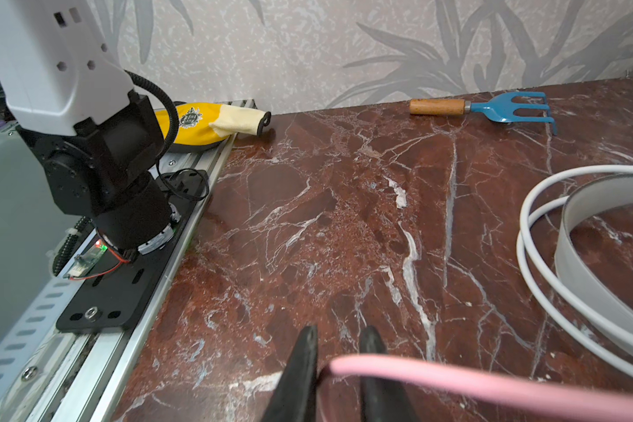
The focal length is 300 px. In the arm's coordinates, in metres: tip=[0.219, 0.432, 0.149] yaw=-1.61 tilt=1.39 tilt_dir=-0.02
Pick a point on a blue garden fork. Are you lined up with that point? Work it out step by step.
Blue garden fork: pixel (501, 108)
Going straight down, the gripper lands at: (334, 352)
Error right in the image ≈ 0.231 m
Error up in the image ≈ 0.336 m
Image right, in the arm's axes = (cos(yaw), sin(yaw)) = (cos(-1.61), sin(-1.61)) = (-0.039, -0.999)
Image up, in the arm's axes = (-sin(yaw), cos(yaw)) = (0.999, -0.039)
Move = error right * image right + error up * image up = 0.231 * (-0.039, -0.999) + 0.336 * (0.999, -0.039) = (0.327, -0.244) m
New position = tip + move = (0.219, 0.432) + (0.327, -0.244) = (0.546, 0.188) m
Length of the move = sqrt(0.327^2 + (-0.244)^2) = 0.408 m
Lined up (within 0.02 m)? 0.408 >= 0.02, so no
